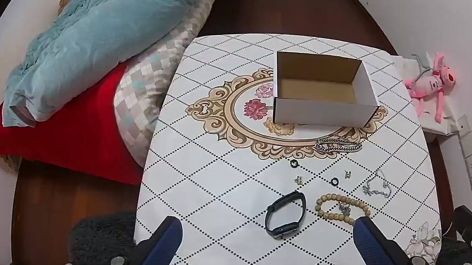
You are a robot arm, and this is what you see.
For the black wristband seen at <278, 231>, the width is 6.8 centimeters.
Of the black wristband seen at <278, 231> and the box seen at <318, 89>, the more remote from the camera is the box.
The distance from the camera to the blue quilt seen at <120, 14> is 31.7 centimeters.
